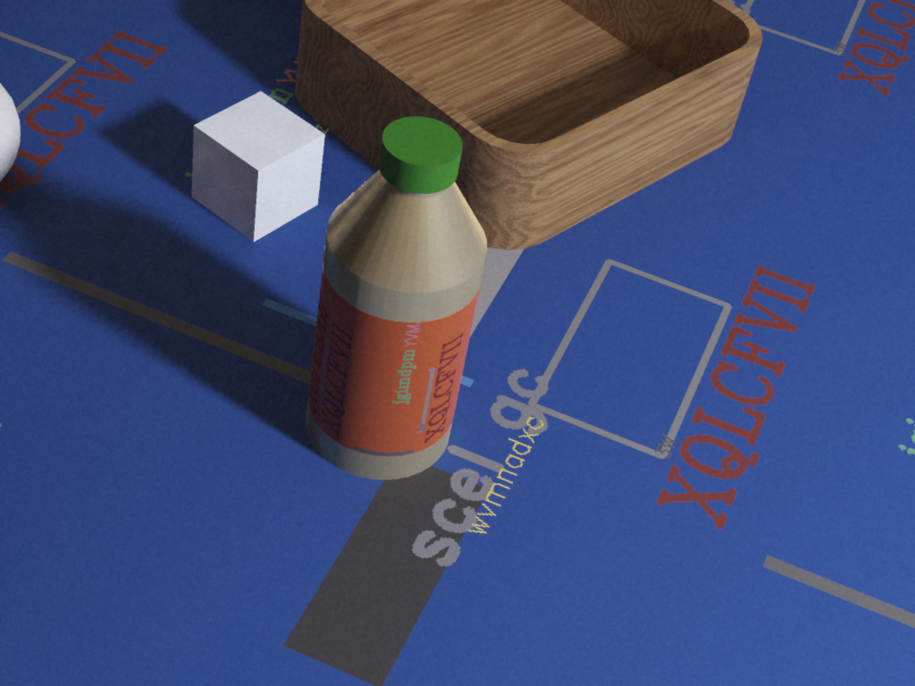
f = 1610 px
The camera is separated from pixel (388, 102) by eighty centimetres.
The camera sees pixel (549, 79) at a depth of ninety-one centimetres.
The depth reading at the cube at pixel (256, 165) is seventy-five centimetres.
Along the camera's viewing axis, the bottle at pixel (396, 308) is sixty-one centimetres out.
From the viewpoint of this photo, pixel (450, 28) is ninety-three centimetres away.
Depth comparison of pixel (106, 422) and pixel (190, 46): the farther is pixel (190, 46).
